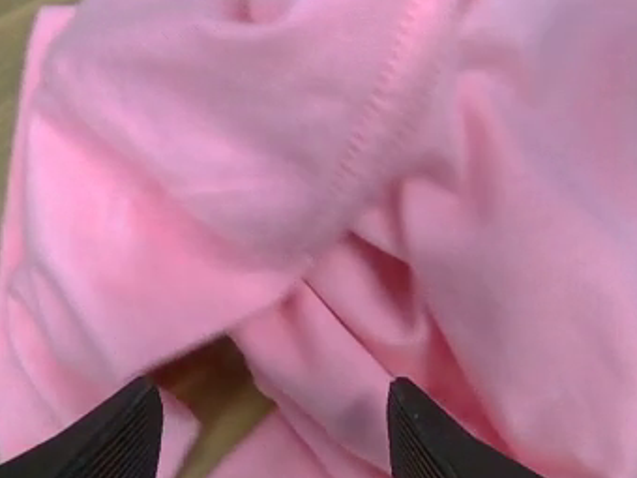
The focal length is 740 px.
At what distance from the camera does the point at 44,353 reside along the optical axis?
189mm

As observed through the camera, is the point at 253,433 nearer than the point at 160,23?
No

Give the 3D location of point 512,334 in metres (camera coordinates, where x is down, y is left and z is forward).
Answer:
(0.020, -0.040, 0.153)

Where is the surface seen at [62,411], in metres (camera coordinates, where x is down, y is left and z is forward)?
(0.046, 0.068, 0.190)

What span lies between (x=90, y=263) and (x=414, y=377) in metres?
0.080

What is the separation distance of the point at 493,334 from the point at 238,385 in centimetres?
9.1

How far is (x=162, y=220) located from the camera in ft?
0.522

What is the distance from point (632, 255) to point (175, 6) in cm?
10.7

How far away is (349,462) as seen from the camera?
0.708 feet

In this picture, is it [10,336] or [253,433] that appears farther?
[253,433]

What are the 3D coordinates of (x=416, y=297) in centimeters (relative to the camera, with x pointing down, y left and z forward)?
(1.4, -2.3, 17.0)

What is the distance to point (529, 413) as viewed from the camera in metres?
0.153

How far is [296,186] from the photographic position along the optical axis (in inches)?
6.01

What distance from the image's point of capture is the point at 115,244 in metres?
0.160

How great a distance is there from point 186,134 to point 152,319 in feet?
0.134

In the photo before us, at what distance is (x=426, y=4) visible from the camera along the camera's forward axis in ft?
0.473

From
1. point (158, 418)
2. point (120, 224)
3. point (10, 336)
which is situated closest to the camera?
point (158, 418)

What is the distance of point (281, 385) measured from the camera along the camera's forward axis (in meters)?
0.179

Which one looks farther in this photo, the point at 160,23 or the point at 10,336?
the point at 10,336

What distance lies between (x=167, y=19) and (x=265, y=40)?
0.022 meters

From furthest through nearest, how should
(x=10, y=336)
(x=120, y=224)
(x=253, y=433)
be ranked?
(x=253, y=433)
(x=10, y=336)
(x=120, y=224)

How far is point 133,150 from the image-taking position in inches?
6.09
